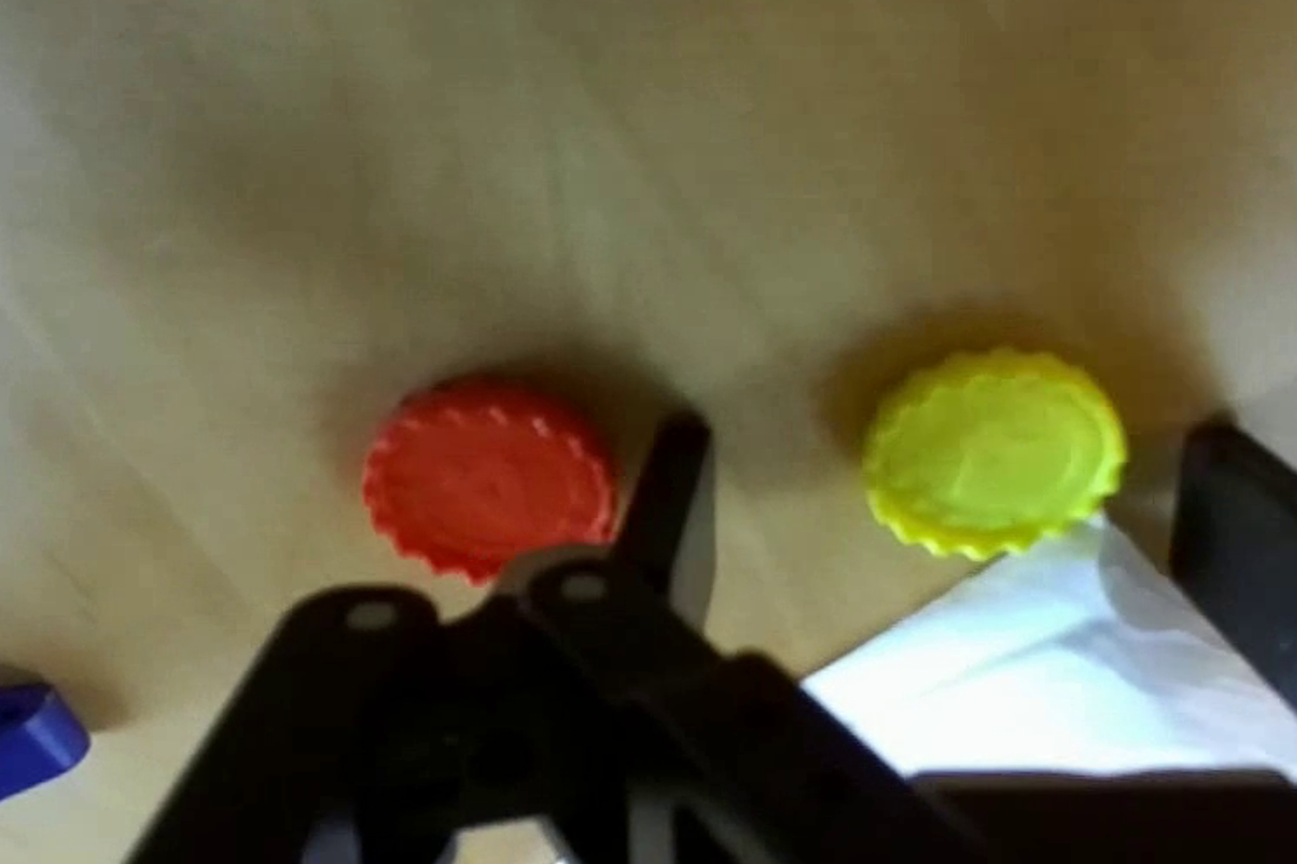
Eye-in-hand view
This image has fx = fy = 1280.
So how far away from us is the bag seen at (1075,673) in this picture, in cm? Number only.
17.3
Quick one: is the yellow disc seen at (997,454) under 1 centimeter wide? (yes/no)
no
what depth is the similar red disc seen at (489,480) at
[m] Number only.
0.160
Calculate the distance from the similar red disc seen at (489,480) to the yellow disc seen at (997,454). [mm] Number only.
63
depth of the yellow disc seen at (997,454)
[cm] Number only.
15.5
